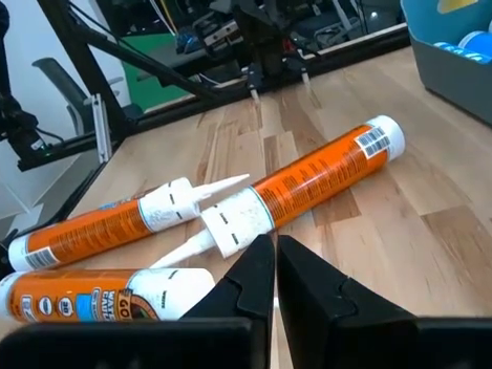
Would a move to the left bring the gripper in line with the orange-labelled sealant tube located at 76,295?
yep
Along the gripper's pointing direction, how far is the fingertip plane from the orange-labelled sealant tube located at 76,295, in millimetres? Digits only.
148
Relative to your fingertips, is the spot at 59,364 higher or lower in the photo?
lower
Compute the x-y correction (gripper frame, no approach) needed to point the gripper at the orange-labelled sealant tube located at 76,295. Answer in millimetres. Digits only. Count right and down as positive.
-158, 134
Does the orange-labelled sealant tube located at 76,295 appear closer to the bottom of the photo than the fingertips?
yep
